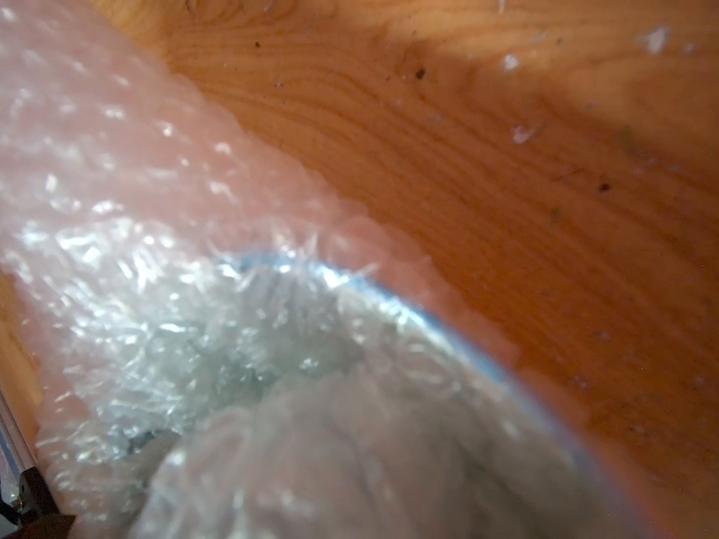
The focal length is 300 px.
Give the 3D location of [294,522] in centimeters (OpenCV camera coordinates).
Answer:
(-1.3, 4.8, 6.1)

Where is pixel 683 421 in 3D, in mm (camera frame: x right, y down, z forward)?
(73, 32, 78)

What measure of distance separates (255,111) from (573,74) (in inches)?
4.07

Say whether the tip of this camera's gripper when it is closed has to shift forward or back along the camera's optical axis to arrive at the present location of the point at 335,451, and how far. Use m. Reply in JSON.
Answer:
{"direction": "back", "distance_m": 0.024}

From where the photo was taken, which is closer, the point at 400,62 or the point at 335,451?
the point at 335,451

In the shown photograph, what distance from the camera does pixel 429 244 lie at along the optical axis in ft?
0.320

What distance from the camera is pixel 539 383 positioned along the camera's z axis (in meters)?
0.087

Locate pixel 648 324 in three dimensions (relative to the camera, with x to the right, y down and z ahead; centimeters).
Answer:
(6.7, 1.2, 8.0)

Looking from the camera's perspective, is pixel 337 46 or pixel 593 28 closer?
pixel 593 28

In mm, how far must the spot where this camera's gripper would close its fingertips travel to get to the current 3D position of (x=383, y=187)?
77

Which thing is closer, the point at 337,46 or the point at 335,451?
the point at 335,451

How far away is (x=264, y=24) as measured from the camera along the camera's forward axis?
11.6cm

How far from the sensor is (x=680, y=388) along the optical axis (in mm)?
78

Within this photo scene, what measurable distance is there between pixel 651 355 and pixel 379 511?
0.072 metres

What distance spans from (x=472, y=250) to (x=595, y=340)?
3.5 centimetres

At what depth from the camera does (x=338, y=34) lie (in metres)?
0.104

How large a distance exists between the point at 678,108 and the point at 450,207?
50mm

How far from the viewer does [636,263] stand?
80 mm

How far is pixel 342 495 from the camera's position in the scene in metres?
0.067

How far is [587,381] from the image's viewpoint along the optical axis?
0.085m

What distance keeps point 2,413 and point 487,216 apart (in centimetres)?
54.6

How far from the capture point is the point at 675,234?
77 millimetres

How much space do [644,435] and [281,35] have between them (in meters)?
0.160

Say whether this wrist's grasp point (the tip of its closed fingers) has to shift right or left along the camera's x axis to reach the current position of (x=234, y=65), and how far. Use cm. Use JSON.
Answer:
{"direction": "left", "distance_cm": 4.3}

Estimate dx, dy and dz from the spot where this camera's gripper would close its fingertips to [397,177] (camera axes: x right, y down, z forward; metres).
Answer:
(0.022, -0.077, 0.005)
